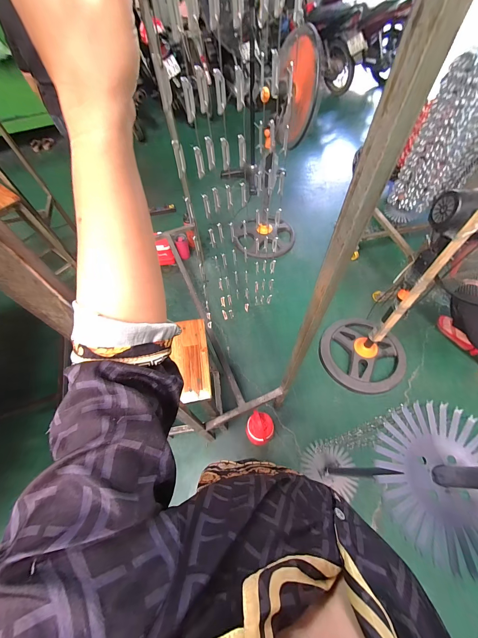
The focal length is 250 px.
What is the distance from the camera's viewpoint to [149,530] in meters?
0.177

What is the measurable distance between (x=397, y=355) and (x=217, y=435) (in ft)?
3.720

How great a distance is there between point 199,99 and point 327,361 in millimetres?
1420

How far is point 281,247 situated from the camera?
6.604 feet

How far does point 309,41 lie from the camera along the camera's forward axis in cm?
121.2

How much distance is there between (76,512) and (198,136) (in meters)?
0.364

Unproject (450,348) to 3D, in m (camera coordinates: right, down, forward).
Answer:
(1.285, 0.179, 1.522)

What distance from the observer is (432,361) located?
1.506 meters

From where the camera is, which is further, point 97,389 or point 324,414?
point 324,414

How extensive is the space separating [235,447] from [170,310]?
97.1 cm

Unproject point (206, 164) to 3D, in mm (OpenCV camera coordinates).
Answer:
(-41, -196, 318)

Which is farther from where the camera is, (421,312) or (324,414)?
(421,312)

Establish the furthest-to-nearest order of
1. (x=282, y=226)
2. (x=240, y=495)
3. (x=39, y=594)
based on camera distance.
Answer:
(x=282, y=226) > (x=240, y=495) > (x=39, y=594)

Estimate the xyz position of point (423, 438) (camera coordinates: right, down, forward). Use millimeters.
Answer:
(294, 189, 398)

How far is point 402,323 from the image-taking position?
1.577 metres

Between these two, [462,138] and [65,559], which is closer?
[65,559]

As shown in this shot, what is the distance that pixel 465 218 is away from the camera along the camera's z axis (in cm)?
73.0

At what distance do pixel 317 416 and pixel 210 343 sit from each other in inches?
27.45

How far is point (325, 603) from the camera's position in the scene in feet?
0.696

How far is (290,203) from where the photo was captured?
2436mm

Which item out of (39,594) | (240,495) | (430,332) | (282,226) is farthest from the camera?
(282,226)

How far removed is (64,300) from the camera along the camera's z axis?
0.752 feet

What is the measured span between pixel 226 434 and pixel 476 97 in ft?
6.515
